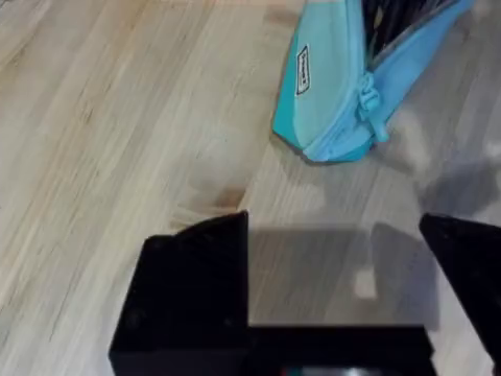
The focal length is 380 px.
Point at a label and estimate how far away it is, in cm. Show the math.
Location: (302, 57)
Endpoints: (303, 48), (303, 92)
Apparent span = 92 − 48 = 44 px
Physical span ≈ 3.3 cm
Distance from the camera = focal length × physical span / apparent span = 380 × 3.3 / 44 = 28.5 cm
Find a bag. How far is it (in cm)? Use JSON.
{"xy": [353, 72], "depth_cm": 22.9}
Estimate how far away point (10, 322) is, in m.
0.289
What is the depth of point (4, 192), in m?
0.309
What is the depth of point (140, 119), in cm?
31.7
